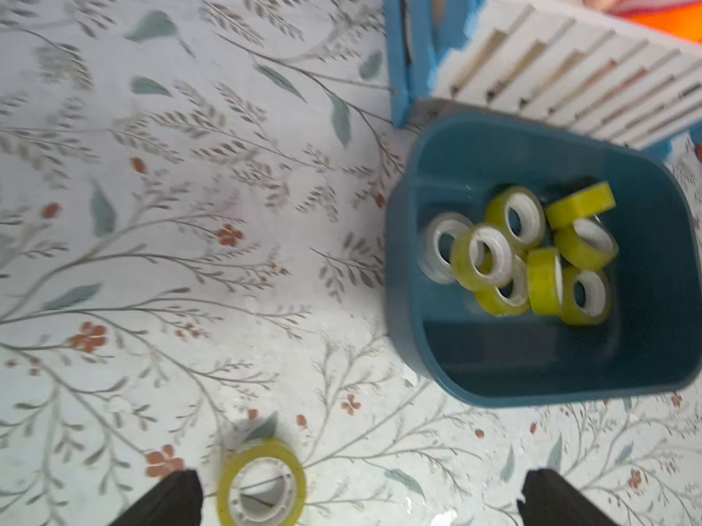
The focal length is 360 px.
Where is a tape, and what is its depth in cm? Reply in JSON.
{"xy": [255, 523], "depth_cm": 19.8}
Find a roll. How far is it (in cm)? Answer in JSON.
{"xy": [586, 245], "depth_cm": 28.6}
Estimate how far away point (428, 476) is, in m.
0.244
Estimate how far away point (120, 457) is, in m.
0.191
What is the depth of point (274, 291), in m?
0.231
